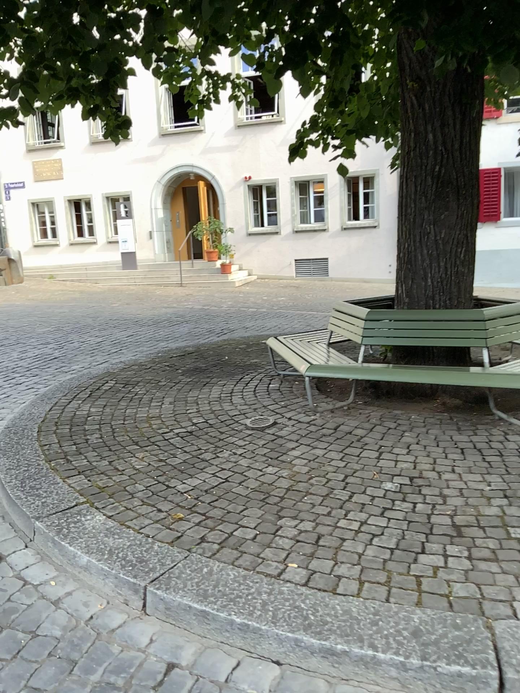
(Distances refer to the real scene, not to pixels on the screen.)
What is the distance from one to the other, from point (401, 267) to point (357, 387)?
3.38 ft

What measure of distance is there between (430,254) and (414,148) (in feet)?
2.67

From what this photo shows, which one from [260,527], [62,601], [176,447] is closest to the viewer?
[62,601]

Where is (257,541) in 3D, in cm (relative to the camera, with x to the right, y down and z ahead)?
(-2, 84, 247)

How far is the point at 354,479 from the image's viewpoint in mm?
3078

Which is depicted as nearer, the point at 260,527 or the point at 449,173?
the point at 260,527

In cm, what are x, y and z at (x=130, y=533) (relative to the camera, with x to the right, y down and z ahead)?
(-58, 84, 255)

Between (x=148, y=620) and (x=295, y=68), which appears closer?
(x=148, y=620)

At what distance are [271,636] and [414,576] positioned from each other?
610mm

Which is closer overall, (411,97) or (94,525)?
(94,525)

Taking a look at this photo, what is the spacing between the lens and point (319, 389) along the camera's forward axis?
476cm

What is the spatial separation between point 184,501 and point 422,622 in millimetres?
1350

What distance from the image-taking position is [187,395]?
4859 millimetres

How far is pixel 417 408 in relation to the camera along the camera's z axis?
4176mm

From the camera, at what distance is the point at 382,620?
1.93 meters

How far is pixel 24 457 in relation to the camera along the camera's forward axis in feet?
11.6

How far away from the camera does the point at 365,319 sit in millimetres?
4441

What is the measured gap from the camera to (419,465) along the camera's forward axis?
3.19 m

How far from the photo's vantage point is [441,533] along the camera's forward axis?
250 centimetres

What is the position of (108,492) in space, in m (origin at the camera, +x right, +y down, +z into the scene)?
(-0.79, 0.77, 2.99)

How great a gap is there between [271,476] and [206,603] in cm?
115

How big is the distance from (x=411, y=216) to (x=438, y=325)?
923 millimetres

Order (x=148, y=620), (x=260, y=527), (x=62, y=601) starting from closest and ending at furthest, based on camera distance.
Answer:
(x=148, y=620)
(x=62, y=601)
(x=260, y=527)
